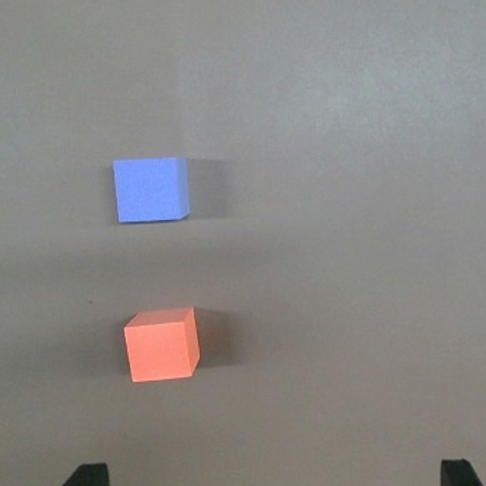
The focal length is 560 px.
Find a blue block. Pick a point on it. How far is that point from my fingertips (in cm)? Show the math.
Where the fingertips would meet: at (276, 470), depth ≈ 16.4 cm
Blue block: at (151, 184), depth ≈ 54.2 cm
Forward = object depth - fingertip depth = 54.2 - 16.4 = 37.8 cm
Right of the fingertips ≈ -14.6 cm
Down from the fingertips ≈ -14.0 cm
Distance = √(forward² + right² + down²) = √(37.8² + (-14.6)² + (-14.0)²) = 42.9 cm
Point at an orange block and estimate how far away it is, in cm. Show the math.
Location: (162, 350)
Edge pixels: (158, 311), (165, 379)
Size in pixels = √((165 - 158)² + (379 - 311)²) = 68 px
Real size ≈ 7.2 cm
Depth = focal length × real size / size in pixels = 560 × 7.2 / 68 = 59.3 cm
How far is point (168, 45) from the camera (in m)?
0.577
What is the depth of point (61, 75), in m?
0.578
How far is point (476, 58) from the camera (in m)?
0.594
